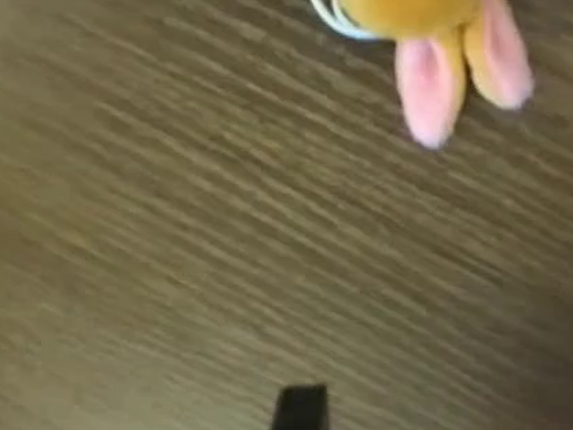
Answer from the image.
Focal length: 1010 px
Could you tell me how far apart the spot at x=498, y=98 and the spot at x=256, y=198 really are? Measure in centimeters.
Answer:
6.0
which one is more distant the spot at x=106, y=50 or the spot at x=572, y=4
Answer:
spot at x=106, y=50
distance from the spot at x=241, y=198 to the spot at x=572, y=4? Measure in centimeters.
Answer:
8.3
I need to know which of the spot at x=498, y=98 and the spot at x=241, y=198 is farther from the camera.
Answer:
spot at x=241, y=198
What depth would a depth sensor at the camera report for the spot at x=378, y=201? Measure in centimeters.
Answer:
22.1
